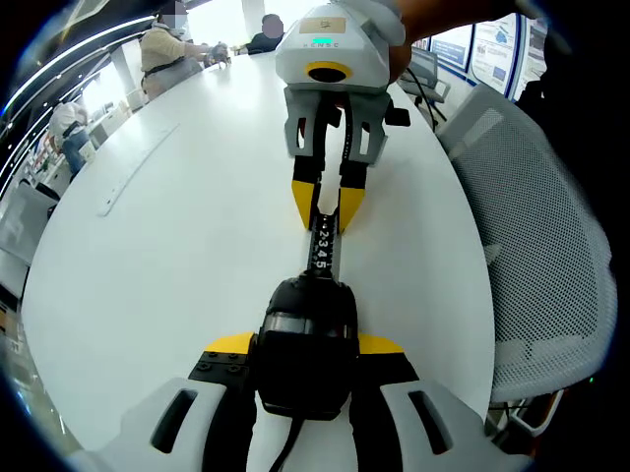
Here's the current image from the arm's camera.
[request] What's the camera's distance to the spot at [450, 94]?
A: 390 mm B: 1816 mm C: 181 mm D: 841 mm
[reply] B
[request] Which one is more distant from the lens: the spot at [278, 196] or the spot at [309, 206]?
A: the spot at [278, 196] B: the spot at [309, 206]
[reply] A
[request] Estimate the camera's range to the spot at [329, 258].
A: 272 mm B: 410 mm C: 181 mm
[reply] C
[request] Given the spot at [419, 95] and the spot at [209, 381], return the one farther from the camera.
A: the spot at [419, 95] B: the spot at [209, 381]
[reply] A
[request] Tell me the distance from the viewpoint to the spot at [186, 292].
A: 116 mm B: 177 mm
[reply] B
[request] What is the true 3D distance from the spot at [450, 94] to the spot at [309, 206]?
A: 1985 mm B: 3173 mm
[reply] B
